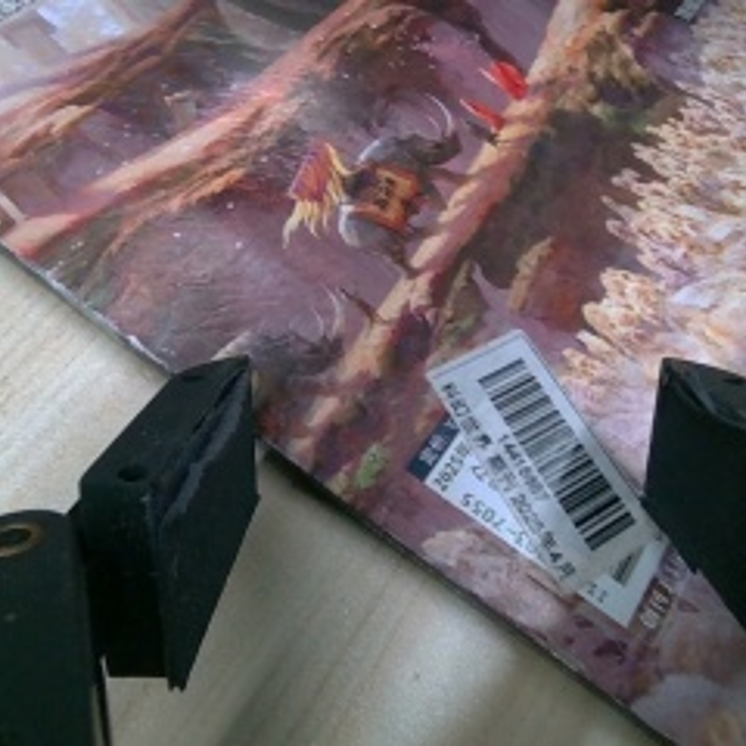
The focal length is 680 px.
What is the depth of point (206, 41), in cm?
13.7
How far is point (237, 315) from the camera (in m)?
0.113
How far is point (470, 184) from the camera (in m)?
0.128
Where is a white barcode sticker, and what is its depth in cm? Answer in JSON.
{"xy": [539, 452], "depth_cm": 10.8}
